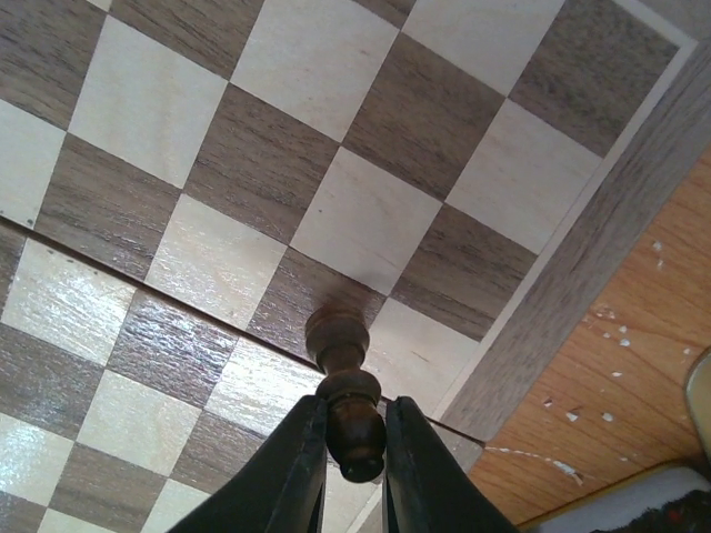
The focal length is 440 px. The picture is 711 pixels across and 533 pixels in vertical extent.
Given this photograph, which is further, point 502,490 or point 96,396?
point 502,490

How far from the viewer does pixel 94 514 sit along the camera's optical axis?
14.4 centimetres

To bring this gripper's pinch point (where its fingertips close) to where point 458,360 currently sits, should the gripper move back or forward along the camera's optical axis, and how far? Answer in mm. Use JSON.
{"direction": "forward", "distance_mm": 33}

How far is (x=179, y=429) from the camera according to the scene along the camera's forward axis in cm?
13.4

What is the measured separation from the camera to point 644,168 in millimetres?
113

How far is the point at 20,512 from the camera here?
0.143 metres

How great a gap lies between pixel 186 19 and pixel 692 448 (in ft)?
0.748

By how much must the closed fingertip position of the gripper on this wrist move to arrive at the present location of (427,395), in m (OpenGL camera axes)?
(0.020, -0.007, -0.036)

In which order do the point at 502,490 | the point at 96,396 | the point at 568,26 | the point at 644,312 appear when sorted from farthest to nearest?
the point at 502,490, the point at 644,312, the point at 96,396, the point at 568,26

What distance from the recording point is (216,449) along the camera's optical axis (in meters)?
0.136

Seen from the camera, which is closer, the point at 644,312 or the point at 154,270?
the point at 154,270

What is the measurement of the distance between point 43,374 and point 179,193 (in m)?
0.071

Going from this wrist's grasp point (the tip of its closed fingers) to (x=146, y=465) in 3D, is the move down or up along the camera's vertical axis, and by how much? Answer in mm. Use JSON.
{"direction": "down", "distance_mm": 32}

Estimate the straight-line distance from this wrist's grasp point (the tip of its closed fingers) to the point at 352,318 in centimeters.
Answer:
3.0

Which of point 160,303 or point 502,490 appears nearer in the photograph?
point 160,303

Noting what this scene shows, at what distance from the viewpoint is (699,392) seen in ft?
0.514

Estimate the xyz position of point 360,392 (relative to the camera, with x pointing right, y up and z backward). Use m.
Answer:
(0.001, -0.027, -0.092)

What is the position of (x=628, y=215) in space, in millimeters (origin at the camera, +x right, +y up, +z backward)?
(74, 13, -117)

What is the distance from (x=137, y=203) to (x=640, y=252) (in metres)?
0.158

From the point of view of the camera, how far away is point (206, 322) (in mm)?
123

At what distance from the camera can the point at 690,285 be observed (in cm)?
15.0

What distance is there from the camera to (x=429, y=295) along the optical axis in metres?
0.122

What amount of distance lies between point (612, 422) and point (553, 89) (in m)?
0.131

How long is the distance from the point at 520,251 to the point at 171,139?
9.6cm

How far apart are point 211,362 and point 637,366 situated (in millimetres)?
150

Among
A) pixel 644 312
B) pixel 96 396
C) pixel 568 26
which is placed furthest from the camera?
pixel 644 312

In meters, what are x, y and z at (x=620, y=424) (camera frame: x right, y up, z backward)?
(0.103, -0.062, -0.167)
